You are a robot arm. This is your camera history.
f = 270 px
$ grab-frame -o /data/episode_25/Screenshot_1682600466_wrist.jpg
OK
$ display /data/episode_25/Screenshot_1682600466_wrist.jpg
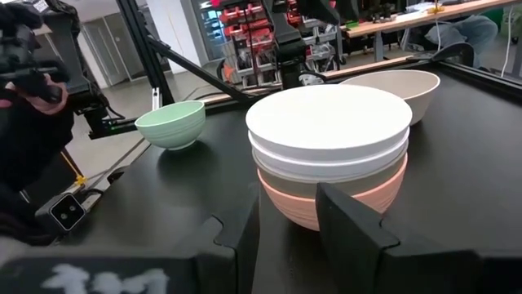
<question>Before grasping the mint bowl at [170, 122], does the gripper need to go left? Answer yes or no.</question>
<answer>Yes.</answer>
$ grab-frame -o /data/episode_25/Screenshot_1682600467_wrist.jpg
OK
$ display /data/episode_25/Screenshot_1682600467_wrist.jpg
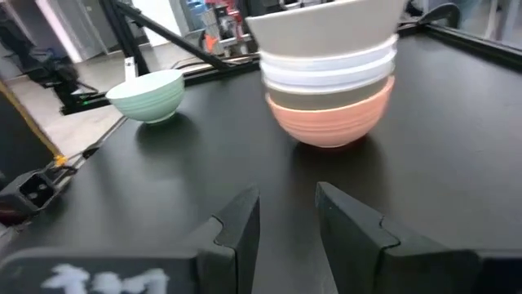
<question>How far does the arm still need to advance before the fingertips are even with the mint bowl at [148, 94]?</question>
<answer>Around 383 millimeters.</answer>
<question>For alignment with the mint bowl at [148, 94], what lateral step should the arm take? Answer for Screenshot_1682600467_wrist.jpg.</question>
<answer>Left by 214 millimeters.</answer>
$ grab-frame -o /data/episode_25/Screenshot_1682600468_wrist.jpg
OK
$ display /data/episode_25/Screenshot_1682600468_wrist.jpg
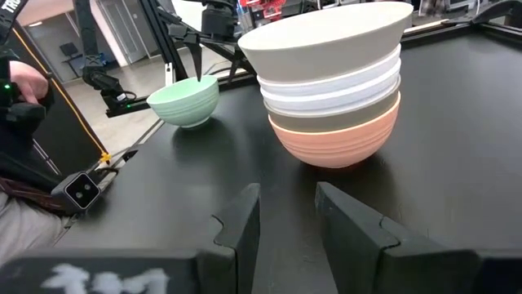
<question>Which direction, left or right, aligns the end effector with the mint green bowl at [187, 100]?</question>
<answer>Left.</answer>
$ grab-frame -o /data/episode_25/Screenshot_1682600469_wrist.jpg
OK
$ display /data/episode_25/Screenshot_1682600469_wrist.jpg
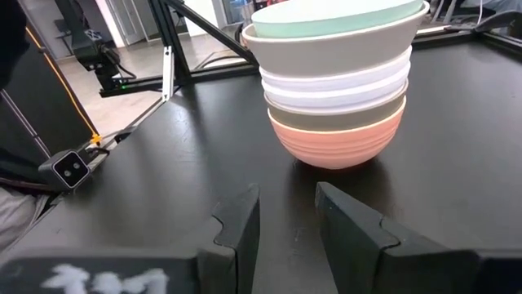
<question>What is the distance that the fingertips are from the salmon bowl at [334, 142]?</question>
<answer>Around 163 millimeters.</answer>
